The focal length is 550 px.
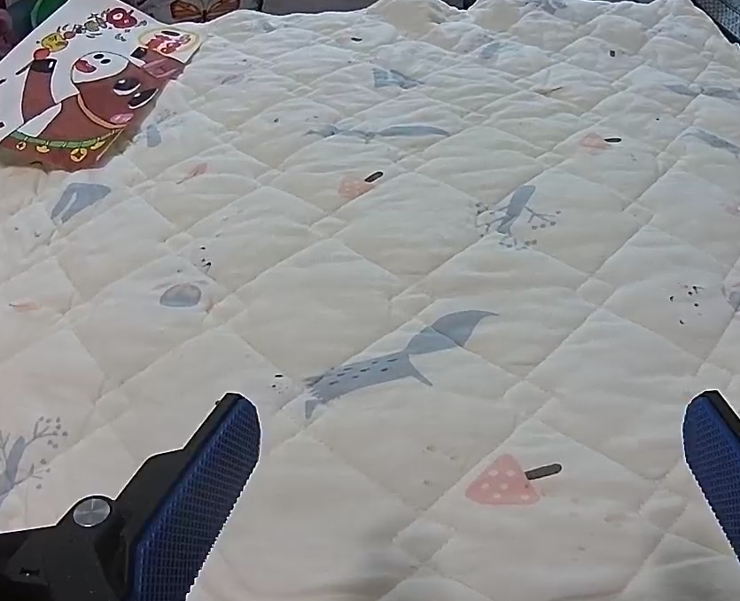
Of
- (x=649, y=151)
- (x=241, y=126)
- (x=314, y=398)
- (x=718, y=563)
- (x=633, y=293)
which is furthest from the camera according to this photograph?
(x=241, y=126)

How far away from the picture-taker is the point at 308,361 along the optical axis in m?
0.255

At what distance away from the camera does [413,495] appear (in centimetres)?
20.7

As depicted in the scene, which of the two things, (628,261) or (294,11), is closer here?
(628,261)

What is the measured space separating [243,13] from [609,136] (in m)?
0.463

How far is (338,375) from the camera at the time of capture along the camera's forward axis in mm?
248

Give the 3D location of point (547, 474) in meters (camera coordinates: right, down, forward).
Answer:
(0.069, 0.072, 0.205)

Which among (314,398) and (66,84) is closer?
(314,398)

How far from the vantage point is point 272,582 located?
18.6 centimetres

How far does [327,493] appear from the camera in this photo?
0.690ft

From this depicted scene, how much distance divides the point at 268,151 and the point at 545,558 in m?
0.318

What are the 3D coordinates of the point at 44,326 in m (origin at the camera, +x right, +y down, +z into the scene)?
(-0.193, 0.020, 0.281)

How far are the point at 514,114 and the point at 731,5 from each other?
1.378 metres

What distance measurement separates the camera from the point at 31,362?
26.3cm

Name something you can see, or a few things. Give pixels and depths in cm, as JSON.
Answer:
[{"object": "cartoon-printed bag", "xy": [80, 97], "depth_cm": 43.8}, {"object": "white quilt", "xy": [434, 265], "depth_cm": 29.0}]

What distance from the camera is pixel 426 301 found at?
0.274m

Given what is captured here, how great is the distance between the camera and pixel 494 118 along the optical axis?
1.292 feet

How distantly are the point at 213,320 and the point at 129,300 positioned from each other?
5.8 centimetres
